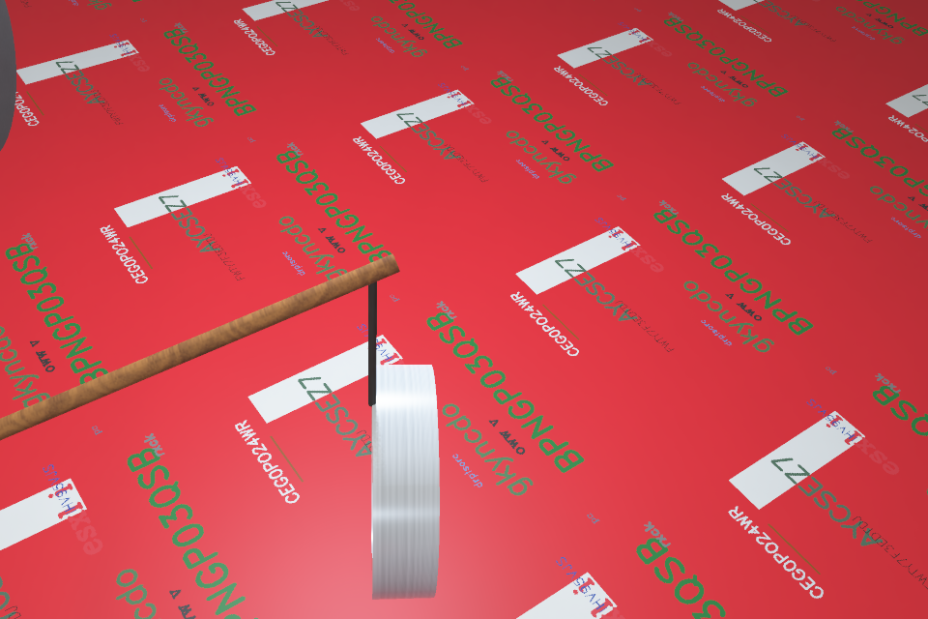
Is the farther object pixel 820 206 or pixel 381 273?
pixel 820 206

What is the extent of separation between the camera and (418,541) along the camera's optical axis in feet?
1.204

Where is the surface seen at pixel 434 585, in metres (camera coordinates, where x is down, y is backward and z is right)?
(0.103, -0.381, -0.011)

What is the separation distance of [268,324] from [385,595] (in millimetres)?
125

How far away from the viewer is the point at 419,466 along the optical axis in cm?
36.6

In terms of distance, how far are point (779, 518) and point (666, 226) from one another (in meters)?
0.297

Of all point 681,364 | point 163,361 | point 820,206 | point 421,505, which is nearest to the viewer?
point 163,361

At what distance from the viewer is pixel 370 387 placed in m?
0.369

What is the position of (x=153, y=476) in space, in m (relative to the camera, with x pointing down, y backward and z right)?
(0.110, -0.672, -0.205)

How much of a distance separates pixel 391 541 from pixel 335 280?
102mm

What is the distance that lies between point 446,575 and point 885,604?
0.278 meters

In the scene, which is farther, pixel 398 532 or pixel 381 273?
pixel 398 532

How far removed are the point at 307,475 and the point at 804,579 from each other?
1.081ft

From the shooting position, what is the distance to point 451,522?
0.662 meters

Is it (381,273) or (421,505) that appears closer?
(381,273)

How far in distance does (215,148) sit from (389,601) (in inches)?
18.76

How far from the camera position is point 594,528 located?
66.7 cm

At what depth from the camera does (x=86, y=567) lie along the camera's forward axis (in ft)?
2.044

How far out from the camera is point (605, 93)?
1026 millimetres

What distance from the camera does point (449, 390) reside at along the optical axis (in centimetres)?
74.0

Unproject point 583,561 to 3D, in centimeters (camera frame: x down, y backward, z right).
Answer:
(16.1, -64.9, 7.6)

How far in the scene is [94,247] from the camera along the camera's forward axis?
0.820 m

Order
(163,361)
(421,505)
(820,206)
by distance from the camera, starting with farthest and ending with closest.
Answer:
1. (820,206)
2. (421,505)
3. (163,361)
